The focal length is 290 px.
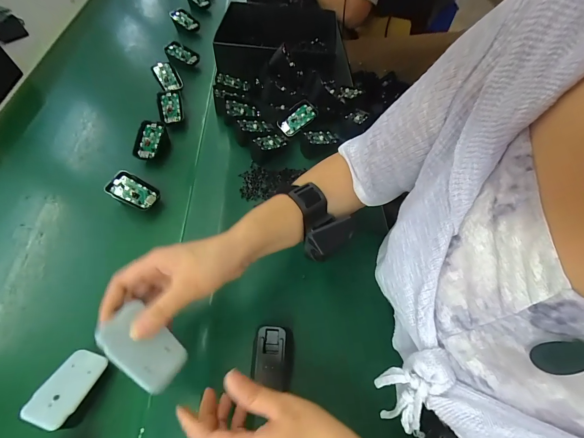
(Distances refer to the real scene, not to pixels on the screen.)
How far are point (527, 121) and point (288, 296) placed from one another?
0.969ft

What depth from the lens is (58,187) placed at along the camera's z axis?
1169 millimetres

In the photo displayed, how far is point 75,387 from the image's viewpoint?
0.29m

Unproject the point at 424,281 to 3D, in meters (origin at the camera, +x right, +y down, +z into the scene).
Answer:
(0.099, 0.047, 0.219)

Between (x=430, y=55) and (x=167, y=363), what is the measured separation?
42.14 inches

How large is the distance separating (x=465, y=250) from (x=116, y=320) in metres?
0.28

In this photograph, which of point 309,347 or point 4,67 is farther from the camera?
point 4,67

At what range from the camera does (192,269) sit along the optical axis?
26.2 centimetres

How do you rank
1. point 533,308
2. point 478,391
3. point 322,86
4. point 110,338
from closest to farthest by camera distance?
point 533,308, point 478,391, point 110,338, point 322,86

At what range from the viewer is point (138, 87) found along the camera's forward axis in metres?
1.23

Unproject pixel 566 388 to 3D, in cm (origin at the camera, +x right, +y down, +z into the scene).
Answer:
(14.7, 9.1, 15.7)

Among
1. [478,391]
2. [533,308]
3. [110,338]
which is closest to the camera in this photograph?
[533,308]

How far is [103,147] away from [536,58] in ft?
4.64

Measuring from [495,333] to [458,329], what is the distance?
0.02m

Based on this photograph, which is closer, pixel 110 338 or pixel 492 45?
pixel 492 45

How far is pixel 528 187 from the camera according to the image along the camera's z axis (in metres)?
0.17

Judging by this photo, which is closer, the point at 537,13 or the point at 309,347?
the point at 537,13

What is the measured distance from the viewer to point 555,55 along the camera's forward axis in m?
0.16

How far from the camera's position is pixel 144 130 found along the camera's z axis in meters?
0.49

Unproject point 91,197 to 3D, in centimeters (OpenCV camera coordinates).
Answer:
(-84.9, -9.1, 124.5)

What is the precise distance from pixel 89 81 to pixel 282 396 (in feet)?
4.42

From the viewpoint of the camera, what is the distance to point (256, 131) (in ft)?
1.65

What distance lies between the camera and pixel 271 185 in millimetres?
471
